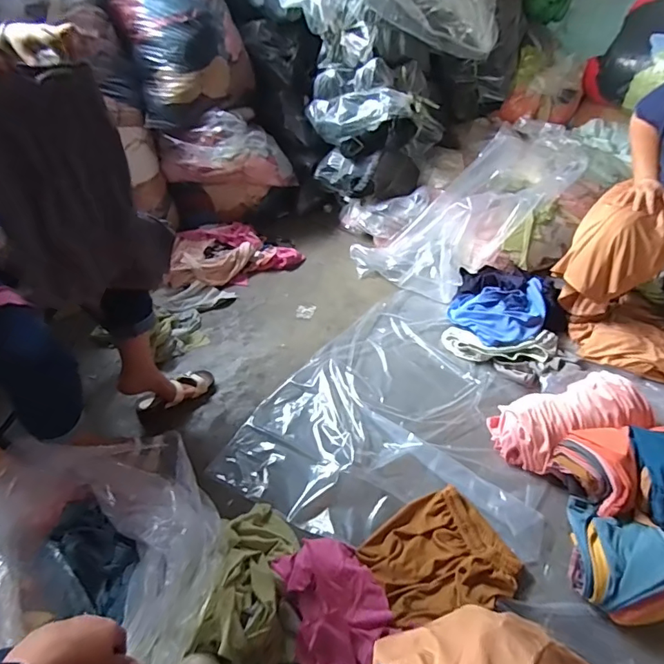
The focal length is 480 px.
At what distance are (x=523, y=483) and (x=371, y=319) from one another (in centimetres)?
67.0

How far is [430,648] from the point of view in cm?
51.3

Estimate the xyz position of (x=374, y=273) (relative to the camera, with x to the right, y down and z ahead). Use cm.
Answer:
(15.7, -21.5, 174.6)

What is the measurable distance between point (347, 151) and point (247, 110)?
46.8cm

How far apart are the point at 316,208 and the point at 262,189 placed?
24.5cm

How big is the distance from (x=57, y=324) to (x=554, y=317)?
1360 millimetres

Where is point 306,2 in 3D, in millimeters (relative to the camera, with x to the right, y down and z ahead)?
(-93, -1192, 1705)

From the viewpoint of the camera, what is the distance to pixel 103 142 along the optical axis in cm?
88.7

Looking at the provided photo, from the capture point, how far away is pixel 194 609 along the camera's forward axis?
85.1cm

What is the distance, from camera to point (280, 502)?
1.11 metres

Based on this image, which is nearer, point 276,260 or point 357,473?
point 357,473

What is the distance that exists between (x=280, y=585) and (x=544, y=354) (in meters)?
0.92

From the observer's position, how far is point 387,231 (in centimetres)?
181.0

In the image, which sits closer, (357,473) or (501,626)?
(501,626)

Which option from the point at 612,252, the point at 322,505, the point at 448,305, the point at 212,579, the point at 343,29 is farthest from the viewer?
the point at 343,29

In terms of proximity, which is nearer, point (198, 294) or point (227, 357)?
point (227, 357)

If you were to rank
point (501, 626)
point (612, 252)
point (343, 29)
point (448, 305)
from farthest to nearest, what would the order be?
point (343, 29) > point (448, 305) > point (612, 252) > point (501, 626)

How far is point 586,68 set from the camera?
1986 mm

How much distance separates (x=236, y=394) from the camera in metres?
1.36

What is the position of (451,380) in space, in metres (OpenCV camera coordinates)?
(0.340, 0.138, 1.358)

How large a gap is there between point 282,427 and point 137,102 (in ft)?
4.44

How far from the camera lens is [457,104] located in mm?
2268

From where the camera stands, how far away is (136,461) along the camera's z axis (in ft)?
3.73
